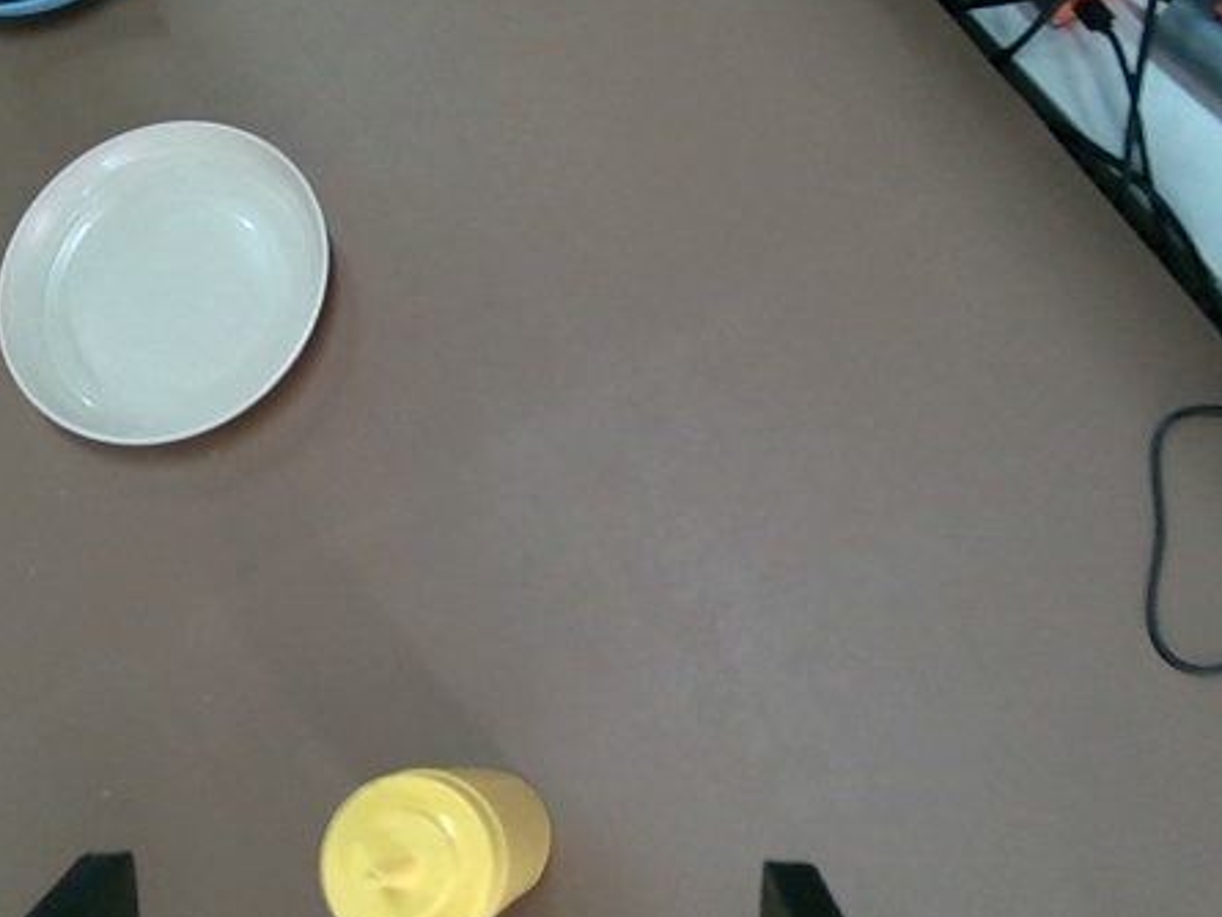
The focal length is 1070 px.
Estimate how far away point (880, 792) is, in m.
0.50
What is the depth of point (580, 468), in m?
0.56
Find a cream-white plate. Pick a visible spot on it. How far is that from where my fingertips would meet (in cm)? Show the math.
Where the fingertips would meet: at (458, 885), depth ≈ 16.4 cm
Cream-white plate: at (166, 267), depth ≈ 62.2 cm
Forward = object depth − fingertip depth = 62.2 − 16.4 = 45.8 cm
Right of the fingertips ≈ -20.2 cm
Down from the fingertips ≈ -19.5 cm
Straight-line distance = √(forward² + right² + down²) = √(45.8² + (-20.2)² + (-19.5)²) = 53.7 cm
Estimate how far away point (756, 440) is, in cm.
55.4
